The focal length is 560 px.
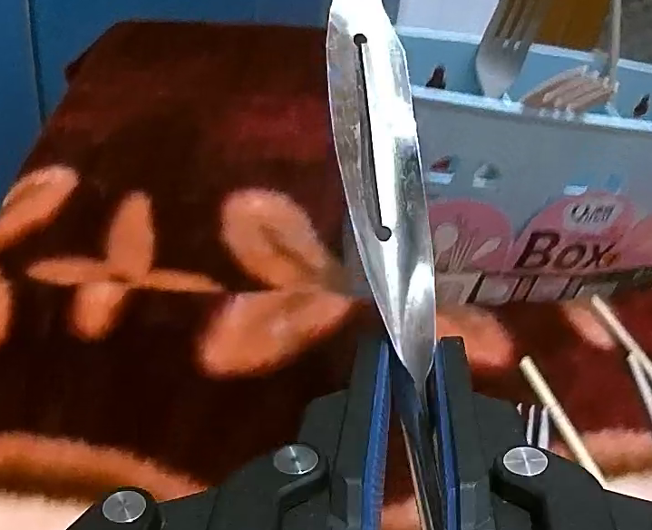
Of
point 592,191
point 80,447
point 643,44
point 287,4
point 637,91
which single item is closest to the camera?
point 80,447

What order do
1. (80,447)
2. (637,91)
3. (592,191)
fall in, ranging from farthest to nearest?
(637,91) → (592,191) → (80,447)

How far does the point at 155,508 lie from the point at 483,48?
0.23 meters

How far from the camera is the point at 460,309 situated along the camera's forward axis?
260mm

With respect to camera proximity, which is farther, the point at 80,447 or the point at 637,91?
the point at 637,91

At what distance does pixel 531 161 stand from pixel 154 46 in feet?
1.17

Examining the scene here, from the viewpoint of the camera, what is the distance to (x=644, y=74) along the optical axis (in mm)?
246

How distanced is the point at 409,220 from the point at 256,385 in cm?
12.1

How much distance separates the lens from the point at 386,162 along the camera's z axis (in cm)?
12.5

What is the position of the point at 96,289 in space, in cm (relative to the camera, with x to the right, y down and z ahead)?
(-10.7, 1.3, 24.5)

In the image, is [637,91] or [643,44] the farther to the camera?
[643,44]

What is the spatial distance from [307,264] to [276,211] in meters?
0.03

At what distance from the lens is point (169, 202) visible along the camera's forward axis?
0.973 ft

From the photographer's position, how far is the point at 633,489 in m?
0.19

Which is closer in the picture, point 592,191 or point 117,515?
point 117,515

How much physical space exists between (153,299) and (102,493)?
9.3 centimetres

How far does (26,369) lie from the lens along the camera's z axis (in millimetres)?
209

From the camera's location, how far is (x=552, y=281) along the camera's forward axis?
0.26 meters

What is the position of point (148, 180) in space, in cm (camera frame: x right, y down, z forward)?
(-10.2, -4.6, 30.6)

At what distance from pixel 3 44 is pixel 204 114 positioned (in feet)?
1.16

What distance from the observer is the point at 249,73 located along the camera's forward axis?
0.41 m

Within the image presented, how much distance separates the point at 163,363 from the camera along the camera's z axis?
0.22 metres

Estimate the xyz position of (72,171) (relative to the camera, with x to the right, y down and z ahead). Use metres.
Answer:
(-0.151, -0.050, 0.304)
